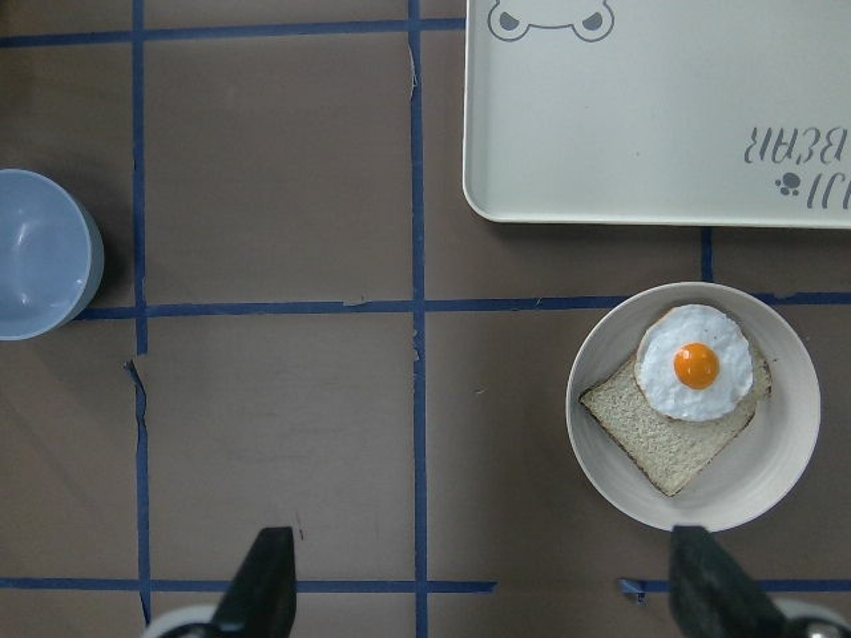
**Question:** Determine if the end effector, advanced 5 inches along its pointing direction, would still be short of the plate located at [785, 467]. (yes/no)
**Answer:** yes

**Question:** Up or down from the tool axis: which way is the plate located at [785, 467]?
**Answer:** down

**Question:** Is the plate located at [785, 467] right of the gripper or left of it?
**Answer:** right

